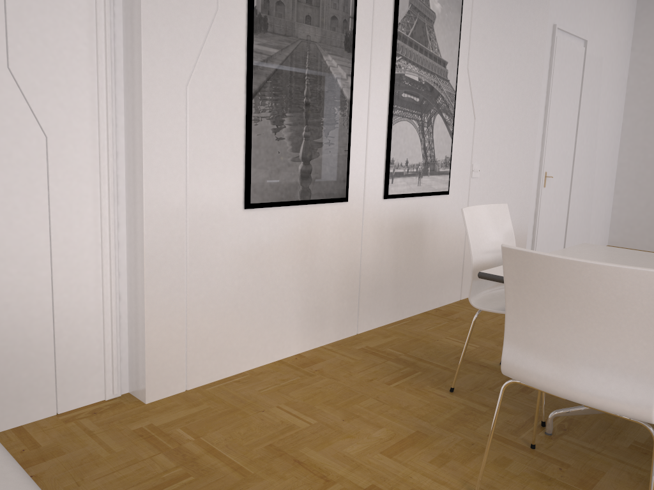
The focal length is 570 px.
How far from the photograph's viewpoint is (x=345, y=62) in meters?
3.24

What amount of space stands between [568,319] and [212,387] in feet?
5.82

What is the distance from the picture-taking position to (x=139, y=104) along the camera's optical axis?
2419 millimetres

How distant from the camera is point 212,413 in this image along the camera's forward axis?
100 inches

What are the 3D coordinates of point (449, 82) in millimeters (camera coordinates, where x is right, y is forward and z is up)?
(876, 4035, 1074)

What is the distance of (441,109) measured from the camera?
158 inches

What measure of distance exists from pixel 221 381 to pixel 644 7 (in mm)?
7158

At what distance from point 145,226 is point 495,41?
3.24 metres

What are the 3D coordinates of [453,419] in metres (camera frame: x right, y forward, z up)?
(0.58, 2.59, -0.85)

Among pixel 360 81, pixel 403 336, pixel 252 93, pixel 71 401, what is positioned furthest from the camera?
pixel 403 336

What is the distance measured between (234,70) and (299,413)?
1642mm

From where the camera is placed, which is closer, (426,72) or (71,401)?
(71,401)

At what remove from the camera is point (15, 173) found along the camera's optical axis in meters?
2.23

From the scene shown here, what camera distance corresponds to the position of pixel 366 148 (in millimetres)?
3510

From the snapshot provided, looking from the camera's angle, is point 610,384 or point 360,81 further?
point 360,81

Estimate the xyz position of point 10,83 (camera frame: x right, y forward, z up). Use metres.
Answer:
(-1.22, 2.18, 0.58)

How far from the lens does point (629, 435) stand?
251 centimetres

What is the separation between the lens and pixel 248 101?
9.16ft

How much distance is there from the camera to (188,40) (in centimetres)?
252

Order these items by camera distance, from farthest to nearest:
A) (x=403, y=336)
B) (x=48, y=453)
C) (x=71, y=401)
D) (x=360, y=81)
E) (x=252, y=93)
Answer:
1. (x=403, y=336)
2. (x=360, y=81)
3. (x=252, y=93)
4. (x=71, y=401)
5. (x=48, y=453)

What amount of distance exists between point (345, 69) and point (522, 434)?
2112mm

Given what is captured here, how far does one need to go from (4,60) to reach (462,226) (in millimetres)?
3327

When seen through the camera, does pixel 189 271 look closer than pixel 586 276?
No
